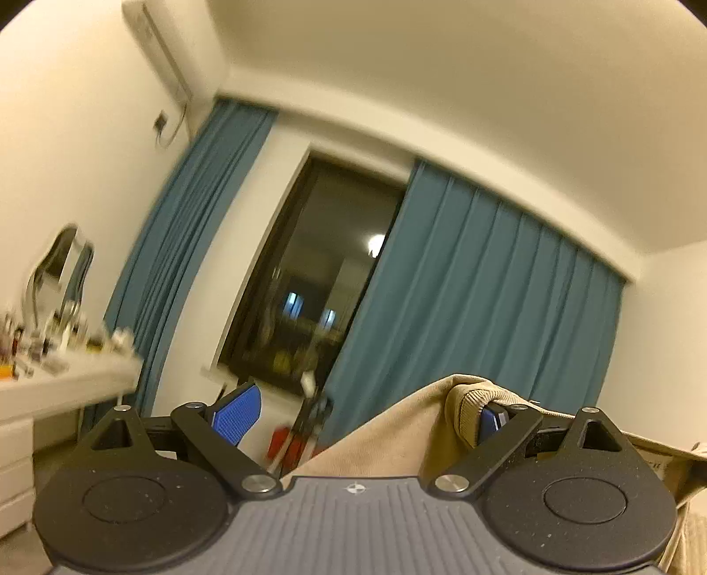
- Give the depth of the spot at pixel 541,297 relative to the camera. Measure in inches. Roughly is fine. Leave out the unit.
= 71
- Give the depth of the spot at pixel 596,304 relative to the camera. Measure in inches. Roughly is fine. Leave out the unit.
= 71
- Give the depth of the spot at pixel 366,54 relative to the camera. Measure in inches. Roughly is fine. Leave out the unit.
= 52
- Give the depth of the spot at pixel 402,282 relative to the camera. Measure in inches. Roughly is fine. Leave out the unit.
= 70
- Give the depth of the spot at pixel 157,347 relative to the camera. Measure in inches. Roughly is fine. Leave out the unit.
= 68
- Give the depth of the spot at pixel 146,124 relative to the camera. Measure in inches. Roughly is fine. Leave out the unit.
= 52
